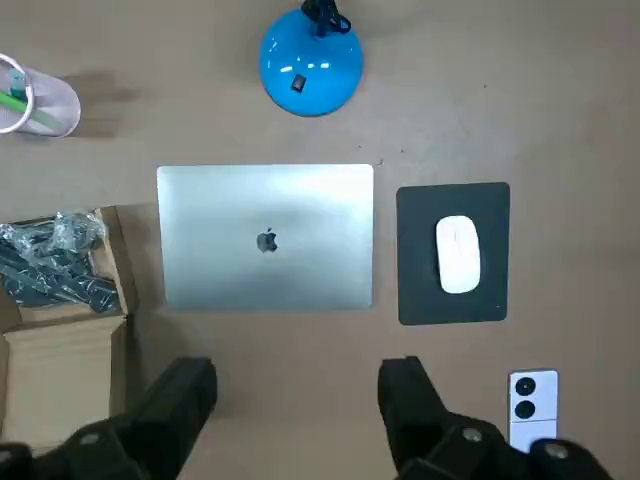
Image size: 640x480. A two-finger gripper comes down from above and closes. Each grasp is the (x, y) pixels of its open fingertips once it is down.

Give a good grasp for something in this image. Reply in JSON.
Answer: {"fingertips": [[428, 256], [481, 250]]}

